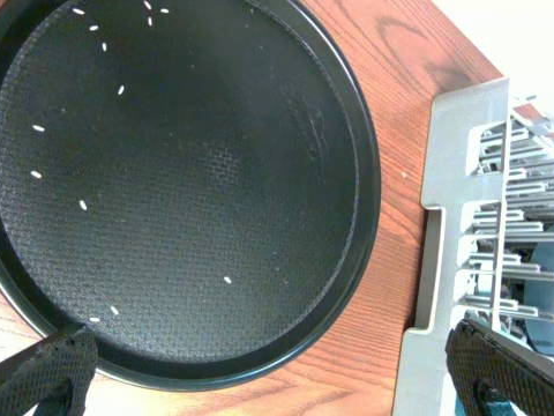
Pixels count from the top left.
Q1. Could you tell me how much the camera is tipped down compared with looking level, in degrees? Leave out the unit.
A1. 56

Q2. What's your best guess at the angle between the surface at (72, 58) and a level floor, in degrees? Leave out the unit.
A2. 0

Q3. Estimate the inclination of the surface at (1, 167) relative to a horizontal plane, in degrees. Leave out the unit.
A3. 1

